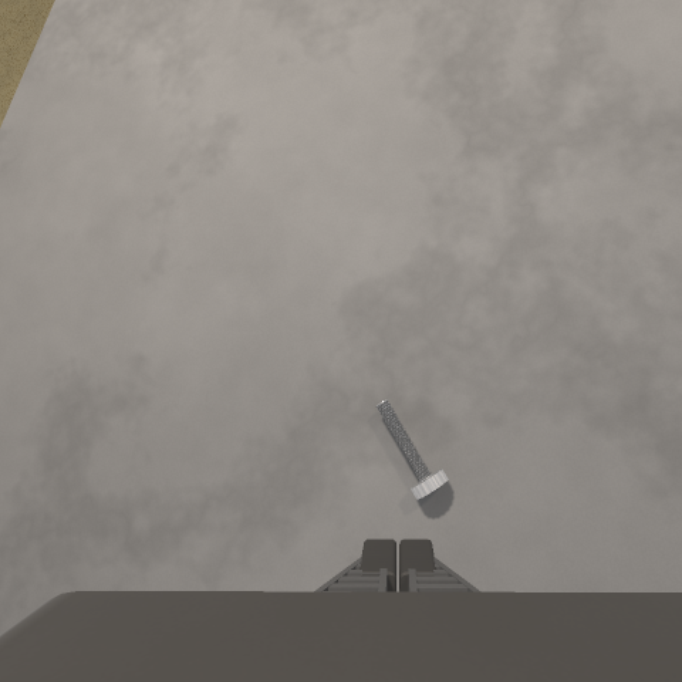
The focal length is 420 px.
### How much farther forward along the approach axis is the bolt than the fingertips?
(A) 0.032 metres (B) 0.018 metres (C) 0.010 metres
A

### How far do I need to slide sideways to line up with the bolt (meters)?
0.010 metres to the right.

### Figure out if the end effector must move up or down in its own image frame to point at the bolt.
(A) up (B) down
A

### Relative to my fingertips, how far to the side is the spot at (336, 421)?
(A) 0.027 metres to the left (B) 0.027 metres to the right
A

